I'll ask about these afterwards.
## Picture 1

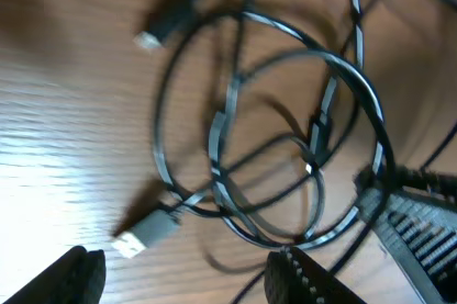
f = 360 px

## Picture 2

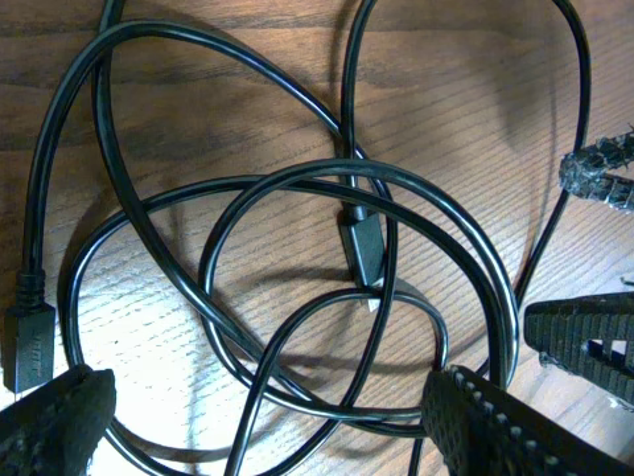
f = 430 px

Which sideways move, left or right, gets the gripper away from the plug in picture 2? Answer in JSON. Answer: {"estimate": "right"}
